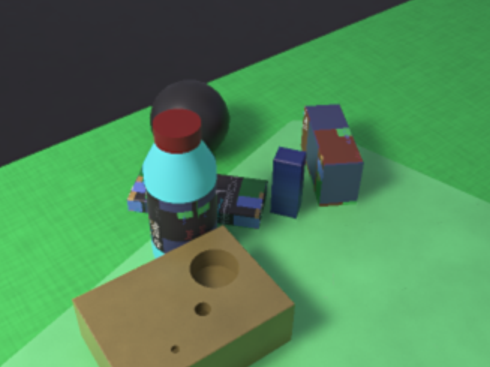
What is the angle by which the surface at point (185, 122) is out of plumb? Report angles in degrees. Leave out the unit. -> 90
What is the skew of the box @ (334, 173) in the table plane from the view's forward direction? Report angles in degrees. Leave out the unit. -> 8
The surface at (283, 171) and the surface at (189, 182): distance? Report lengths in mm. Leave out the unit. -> 90
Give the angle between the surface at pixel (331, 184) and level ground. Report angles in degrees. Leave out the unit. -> 90
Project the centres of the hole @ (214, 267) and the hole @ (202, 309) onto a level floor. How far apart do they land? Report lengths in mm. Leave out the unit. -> 32
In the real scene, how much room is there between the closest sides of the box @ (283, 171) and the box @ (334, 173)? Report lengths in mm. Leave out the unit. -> 13
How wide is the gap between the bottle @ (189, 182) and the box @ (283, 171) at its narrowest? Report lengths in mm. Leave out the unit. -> 48
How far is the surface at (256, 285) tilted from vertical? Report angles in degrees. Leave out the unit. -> 90
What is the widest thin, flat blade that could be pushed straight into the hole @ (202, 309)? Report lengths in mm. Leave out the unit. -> 10
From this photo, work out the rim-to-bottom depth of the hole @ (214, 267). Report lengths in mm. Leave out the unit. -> 16
